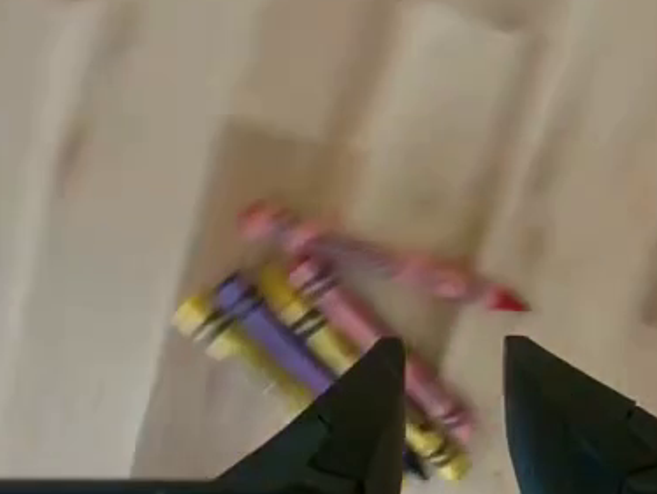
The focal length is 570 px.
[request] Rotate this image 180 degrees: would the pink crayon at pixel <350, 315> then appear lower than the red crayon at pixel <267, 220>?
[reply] no
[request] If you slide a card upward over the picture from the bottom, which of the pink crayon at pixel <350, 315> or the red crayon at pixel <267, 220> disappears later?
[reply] the red crayon
